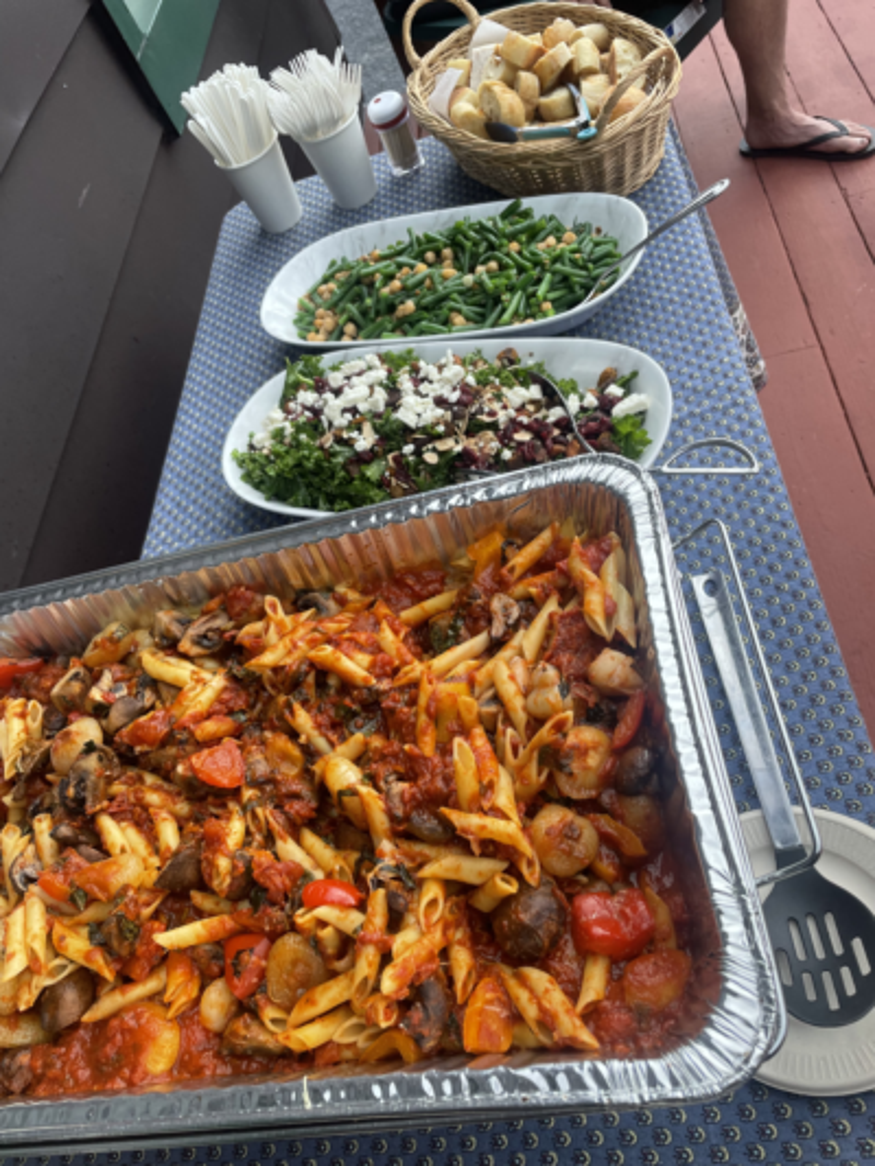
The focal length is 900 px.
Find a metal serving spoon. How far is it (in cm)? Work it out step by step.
Pixel: (659, 230)
Opposite edges: (580, 305), (727, 178)
Size in the image = √((727 - 580)² + (305 - 178)²) = 194 px
Real size ≈ 16.0 cm
Distance from the camera = focal length · real size / size in the image = 900 · 16.0 / 194 = 74.2 cm
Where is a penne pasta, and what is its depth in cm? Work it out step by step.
Pixel: (462, 869)
Opposite edges: (416, 871), (506, 867)
Size in the image = √((506 - 416)² + (871 - 867)²) = 90 px
Real size ≈ 5.3 cm
Distance from the camera = focal length · real size / size in the image = 900 · 5.3 / 90 = 53.0 cm
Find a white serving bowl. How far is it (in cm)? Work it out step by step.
Pixel: (432, 351)
Opposite edges: (226, 438), (655, 364)
Size in the image = √((655 - 226)² + (438 - 364)²) = 435 px
Real size ≈ 37.0 cm
Distance from the camera = focal length · real size / size in the image = 900 · 37.0 / 435 = 76.6 cm
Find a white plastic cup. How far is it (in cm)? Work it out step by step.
Pixel: (267, 189)
Opposite edges: (252, 158), (287, 228)
Size in the image = √((287 - 252)² + (228 - 158)²) = 78 px
Real size ≈ 8.6 cm
Distance from the camera = focal length · real size / size in the image = 900 · 8.6 / 78 = 99.2 cm
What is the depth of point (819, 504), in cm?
102.4
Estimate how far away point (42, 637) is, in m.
0.708
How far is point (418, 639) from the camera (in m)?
0.660
